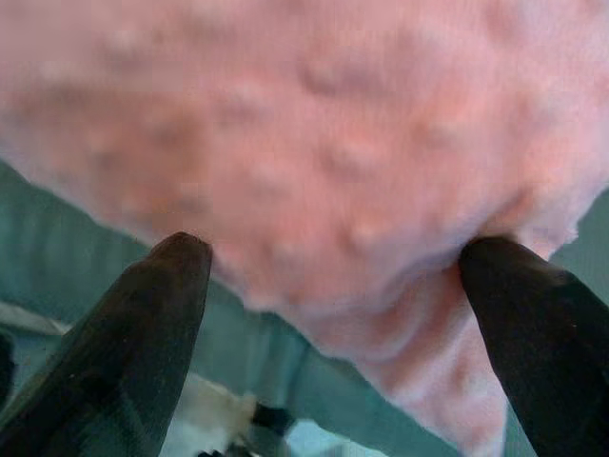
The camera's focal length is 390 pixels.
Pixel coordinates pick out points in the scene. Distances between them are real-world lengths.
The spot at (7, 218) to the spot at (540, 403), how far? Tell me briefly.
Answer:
Just about 21.0 centimeters.
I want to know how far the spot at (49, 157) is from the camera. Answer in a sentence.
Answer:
That's 10.7 centimeters.
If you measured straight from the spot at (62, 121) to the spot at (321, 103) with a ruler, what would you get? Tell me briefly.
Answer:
About 6.8 centimeters apart.
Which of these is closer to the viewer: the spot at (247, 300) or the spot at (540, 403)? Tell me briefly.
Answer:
Going with the spot at (540, 403).
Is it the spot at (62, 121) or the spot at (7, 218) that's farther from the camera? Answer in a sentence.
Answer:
I'd go with the spot at (7, 218).
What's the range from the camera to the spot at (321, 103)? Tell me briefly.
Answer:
Around 7.7 centimeters.
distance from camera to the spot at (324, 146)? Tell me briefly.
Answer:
About 7.9 centimeters from the camera.
